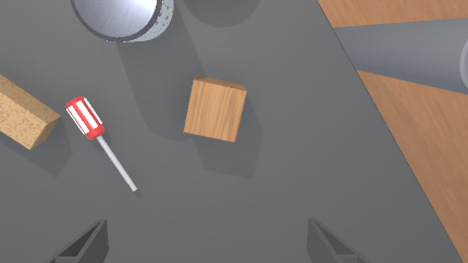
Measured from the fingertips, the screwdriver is 12.6 inches away.
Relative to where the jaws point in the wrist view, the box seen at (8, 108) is 0.2 inches up.
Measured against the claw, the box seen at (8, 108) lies left.
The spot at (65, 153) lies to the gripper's left.
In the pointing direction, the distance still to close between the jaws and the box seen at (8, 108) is 10.7 inches.
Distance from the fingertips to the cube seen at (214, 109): 10.2 inches.
